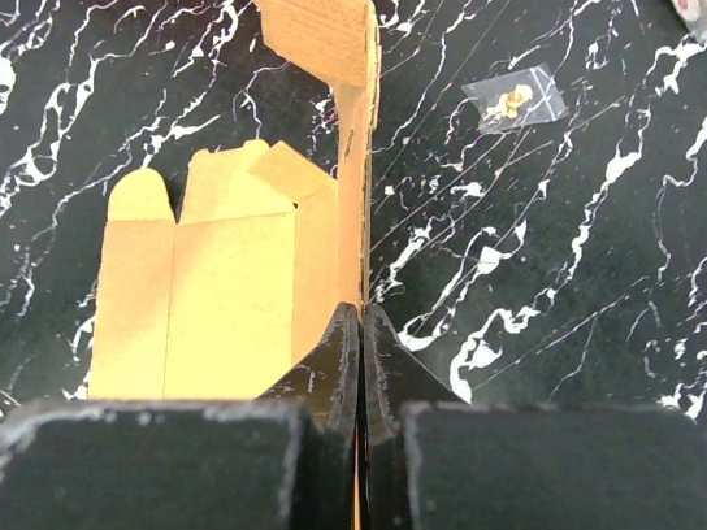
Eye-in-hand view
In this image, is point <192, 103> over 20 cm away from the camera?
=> Yes
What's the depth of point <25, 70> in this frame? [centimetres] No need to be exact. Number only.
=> 37
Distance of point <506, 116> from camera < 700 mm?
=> Yes
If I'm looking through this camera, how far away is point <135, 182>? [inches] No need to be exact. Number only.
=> 14
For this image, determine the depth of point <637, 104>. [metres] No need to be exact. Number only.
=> 0.34
